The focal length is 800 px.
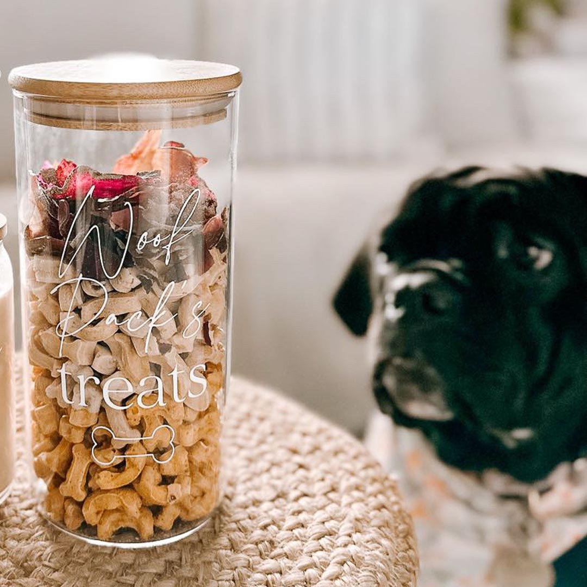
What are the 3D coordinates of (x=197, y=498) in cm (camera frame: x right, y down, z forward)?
(-7, 15, 60)

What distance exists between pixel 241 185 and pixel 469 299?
0.59 meters

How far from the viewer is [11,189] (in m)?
1.28

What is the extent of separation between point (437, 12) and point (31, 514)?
54.3 inches

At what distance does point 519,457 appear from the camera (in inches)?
42.2

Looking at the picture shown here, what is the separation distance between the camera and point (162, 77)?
49 centimetres

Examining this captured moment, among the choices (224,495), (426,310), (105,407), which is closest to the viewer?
(105,407)

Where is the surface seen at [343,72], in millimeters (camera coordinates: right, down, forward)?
(99, -436, 1575)

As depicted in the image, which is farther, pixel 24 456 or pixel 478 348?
pixel 478 348

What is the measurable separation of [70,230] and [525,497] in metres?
0.83

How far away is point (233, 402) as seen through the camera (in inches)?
31.4

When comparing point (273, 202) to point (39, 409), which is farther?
point (273, 202)

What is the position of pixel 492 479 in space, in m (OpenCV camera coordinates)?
(0.27, 0.26, 1.11)

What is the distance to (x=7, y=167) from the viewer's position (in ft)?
4.44

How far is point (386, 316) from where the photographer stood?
1019mm

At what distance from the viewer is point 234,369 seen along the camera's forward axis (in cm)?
153

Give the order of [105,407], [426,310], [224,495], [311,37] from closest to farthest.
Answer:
[105,407], [224,495], [426,310], [311,37]

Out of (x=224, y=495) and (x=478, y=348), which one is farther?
(x=478, y=348)

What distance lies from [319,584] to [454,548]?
0.65 m

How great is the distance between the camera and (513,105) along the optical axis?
182 centimetres

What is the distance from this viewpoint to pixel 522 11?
2.21 meters

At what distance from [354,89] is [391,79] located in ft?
0.25

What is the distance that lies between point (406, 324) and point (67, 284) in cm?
56
